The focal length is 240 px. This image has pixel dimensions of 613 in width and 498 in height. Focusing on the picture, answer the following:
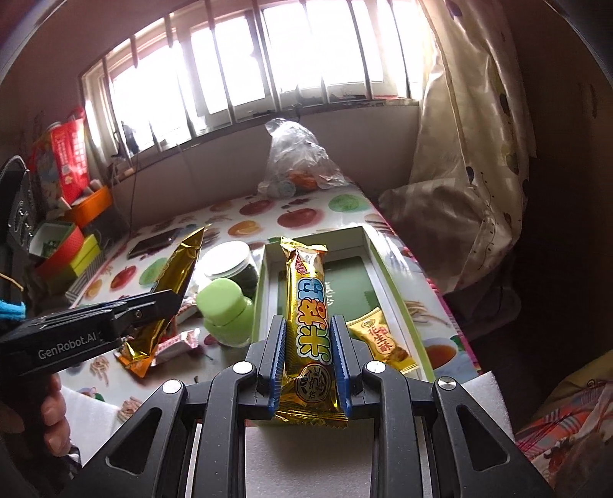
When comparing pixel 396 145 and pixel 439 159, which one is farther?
pixel 396 145

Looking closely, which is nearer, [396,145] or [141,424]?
[141,424]

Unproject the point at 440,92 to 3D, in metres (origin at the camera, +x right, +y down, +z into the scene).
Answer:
(0.393, -0.492, 0.471)

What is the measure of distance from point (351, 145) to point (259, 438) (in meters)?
0.722

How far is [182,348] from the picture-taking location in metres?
0.241

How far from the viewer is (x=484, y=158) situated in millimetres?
405

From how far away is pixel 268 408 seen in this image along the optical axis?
6.7cm

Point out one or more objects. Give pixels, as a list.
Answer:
- green tray (387,283)

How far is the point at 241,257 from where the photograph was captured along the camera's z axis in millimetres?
286

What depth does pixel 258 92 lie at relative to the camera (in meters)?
0.626

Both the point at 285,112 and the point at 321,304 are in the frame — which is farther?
the point at 285,112

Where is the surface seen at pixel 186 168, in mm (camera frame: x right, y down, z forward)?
(-380, -296, 648)

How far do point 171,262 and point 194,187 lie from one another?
0.626 metres

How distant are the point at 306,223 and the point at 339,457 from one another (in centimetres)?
39.1

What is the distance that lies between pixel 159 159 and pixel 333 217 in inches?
24.38

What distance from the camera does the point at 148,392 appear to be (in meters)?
0.206

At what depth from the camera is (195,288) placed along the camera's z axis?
35.4cm

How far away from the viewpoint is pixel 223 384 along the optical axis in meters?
0.070
